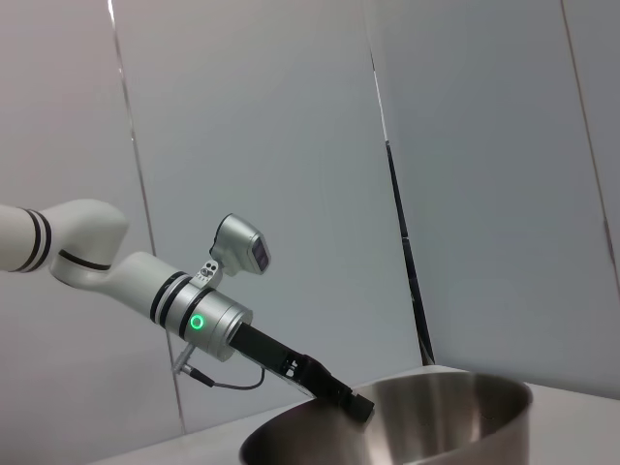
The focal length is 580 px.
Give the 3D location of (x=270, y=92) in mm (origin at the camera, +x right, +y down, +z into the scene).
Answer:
(-71, -219, 909)

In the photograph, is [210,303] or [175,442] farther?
[175,442]

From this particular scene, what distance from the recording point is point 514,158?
75.1cm

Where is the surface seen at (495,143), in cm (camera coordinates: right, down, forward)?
(23.6, -11.9, 77.7)

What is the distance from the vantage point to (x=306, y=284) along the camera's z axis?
92.0cm

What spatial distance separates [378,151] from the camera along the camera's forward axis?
988 mm

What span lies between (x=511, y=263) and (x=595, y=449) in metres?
0.29

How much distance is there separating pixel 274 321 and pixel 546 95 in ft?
1.60

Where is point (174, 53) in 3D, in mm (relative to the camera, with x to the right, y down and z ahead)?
(-203, -259, 848)

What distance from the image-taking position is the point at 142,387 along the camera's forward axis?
80.7 centimetres

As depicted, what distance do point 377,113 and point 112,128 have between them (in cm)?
42.7

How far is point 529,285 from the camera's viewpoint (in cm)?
77.4

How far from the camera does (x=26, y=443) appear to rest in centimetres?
74.4

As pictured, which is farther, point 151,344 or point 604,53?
point 151,344

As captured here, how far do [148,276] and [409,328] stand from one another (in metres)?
0.55

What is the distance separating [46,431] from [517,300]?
64.0cm

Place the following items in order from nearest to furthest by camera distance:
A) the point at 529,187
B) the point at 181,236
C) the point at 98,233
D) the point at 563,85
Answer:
the point at 98,233, the point at 563,85, the point at 529,187, the point at 181,236

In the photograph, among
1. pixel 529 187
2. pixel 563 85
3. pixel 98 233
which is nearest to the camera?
pixel 98 233

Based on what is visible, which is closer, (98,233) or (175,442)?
(98,233)

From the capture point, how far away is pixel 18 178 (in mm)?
756

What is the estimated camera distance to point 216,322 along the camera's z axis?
0.55m

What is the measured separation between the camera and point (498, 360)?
0.86 m

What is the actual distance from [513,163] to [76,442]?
670 millimetres
